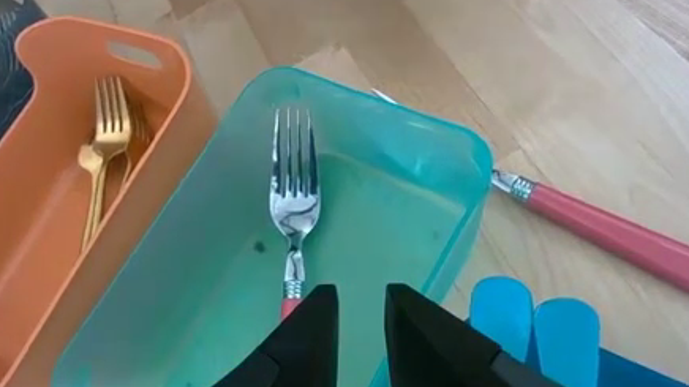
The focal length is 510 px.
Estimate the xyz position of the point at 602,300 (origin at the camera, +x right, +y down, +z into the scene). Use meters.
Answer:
(0.116, 0.048, 0.234)

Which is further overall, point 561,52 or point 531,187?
point 561,52

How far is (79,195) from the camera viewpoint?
33.1cm

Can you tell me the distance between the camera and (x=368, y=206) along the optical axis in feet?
0.916

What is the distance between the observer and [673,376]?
0.706 ft

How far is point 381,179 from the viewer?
0.284m

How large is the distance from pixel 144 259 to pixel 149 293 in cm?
2.0

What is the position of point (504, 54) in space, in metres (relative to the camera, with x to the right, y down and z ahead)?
(0.092, -0.080, 0.303)

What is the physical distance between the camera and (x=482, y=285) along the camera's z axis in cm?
18.0

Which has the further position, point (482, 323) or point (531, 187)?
point (531, 187)

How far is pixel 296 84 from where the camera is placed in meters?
0.252

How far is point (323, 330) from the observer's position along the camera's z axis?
3.14 inches

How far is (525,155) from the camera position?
273 mm

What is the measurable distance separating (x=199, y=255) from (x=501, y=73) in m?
0.196

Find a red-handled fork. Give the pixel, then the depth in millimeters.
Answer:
(293, 210), 268 millimeters

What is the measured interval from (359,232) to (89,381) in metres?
0.149

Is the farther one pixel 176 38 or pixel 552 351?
pixel 176 38

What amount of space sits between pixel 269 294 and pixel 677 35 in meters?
0.256
